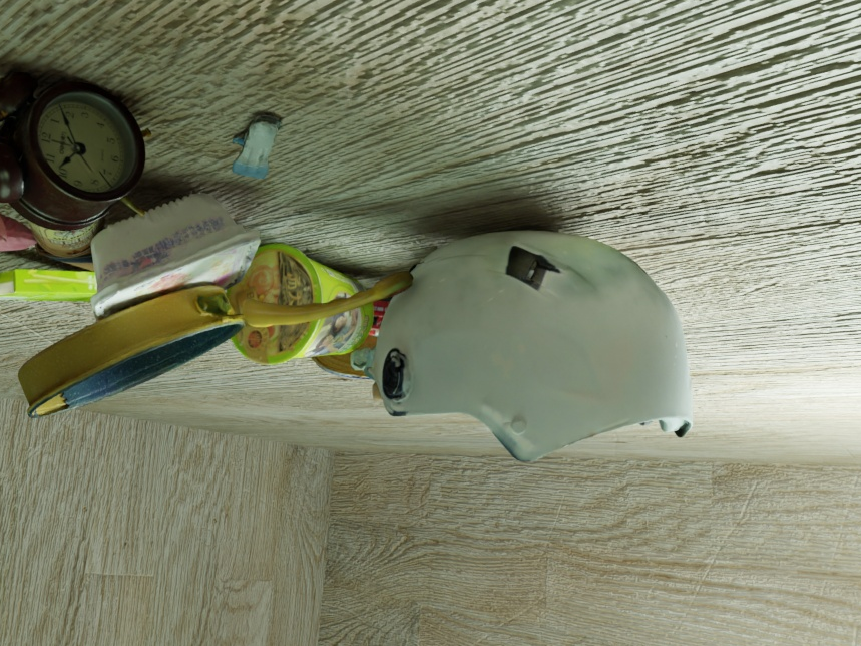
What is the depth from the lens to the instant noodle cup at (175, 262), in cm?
75.5
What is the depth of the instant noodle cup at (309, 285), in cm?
88.6
